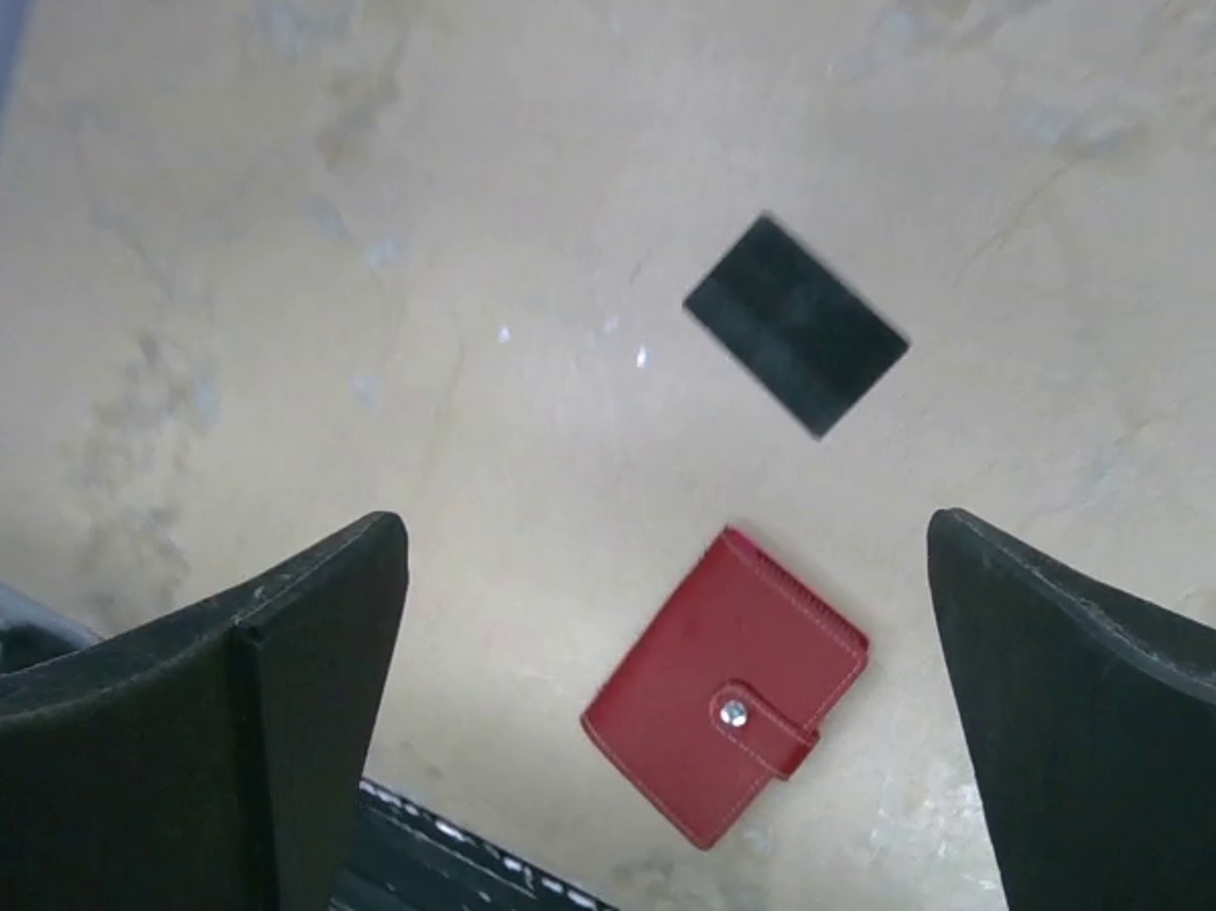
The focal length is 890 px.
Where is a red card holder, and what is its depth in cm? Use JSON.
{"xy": [744, 662], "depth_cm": 34.6}
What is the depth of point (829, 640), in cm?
33.5
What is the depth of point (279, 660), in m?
0.101
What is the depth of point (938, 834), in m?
0.331
